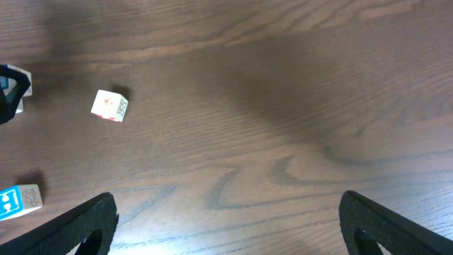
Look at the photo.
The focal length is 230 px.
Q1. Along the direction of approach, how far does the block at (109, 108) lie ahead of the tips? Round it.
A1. Around 19 centimeters

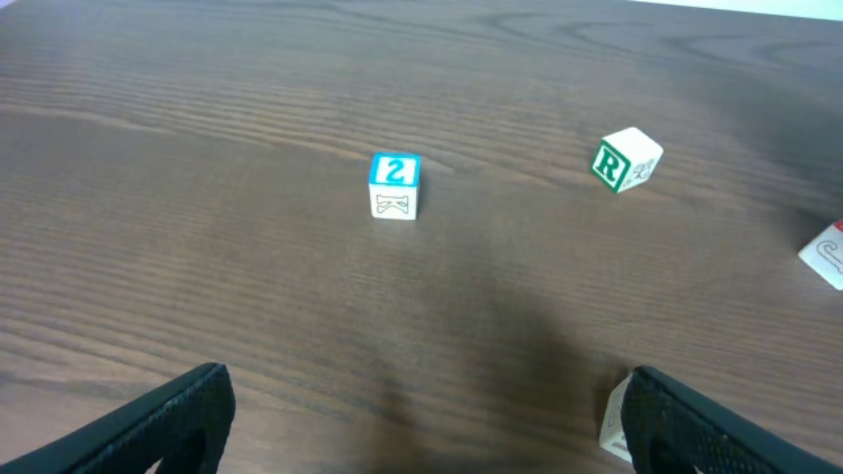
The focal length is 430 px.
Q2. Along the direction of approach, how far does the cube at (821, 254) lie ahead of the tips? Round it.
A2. Around 16 centimeters

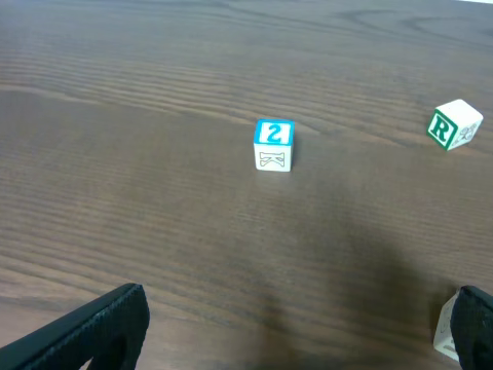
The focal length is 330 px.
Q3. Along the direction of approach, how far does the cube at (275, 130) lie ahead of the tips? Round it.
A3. Around 19 centimeters

